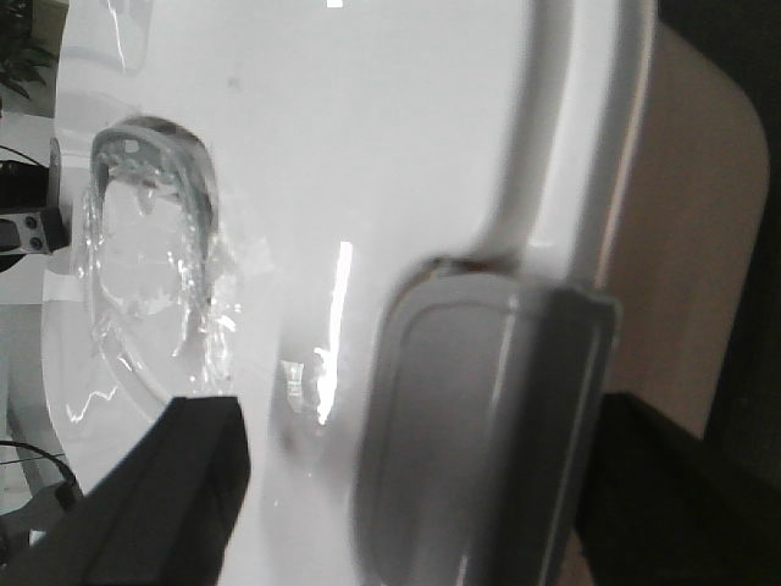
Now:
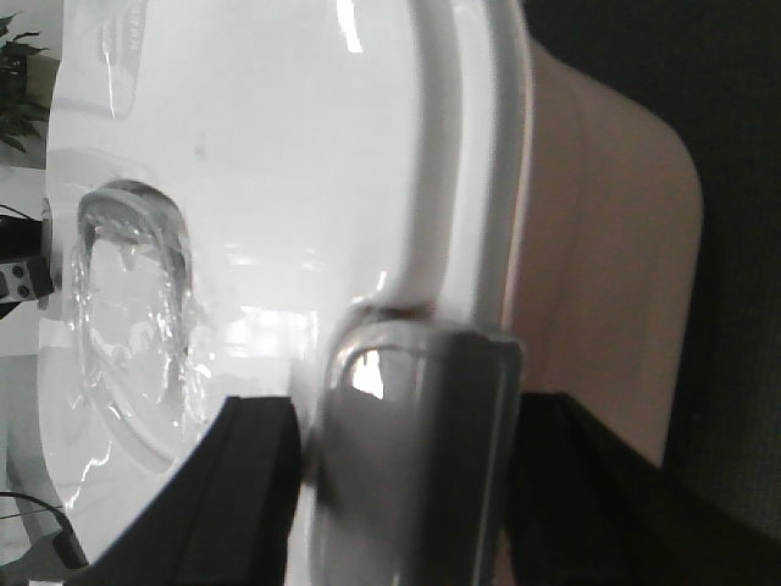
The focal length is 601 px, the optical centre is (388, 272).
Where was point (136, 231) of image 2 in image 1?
[156, 171]
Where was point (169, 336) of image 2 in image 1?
[190, 284]
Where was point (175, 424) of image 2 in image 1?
[192, 379]
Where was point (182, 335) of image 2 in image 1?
[205, 283]
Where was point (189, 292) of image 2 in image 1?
[215, 238]
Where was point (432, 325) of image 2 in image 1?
[521, 280]
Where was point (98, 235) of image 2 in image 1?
[112, 176]
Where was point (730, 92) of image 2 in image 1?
out of view
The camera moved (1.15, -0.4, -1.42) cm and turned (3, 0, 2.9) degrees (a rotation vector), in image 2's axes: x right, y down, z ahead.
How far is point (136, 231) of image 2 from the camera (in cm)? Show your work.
In image 1: (156, 171)
Lens distortion: small
Without the rotation = (156, 171) rotated by (-3, 0, -2.9) degrees = (154, 215)
Disparity in x = 154 - 136 = 18 px
Pixels from centre = 154 - 388 = -234 px
Depth = (focal length * move right - pixels from centre * move ahead) / disparity = (601 * 1.15 - (-234) * (-1.42)) / 18 = (691.15 - 332.28) / 18 = 358.87 / 18 = 19.9 cm
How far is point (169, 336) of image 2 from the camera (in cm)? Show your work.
In image 1: (190, 284)
Lens distortion: small
Without the rotation = (190, 284) rotated by (-3, 0, -2.9) degrees = (191, 326)
Disparity in x = 191 - 169 = 22 px
Pixels from centre = 191 - 388 = -197 px
Depth = (focal length * move right - pixels from centre * move ahead) / disparity = (601 * 1.15 - (-197) * (-1.42)) / 22 = (691.15 - 279.74) / 22 = 411.41 / 22 = 18.7 cm
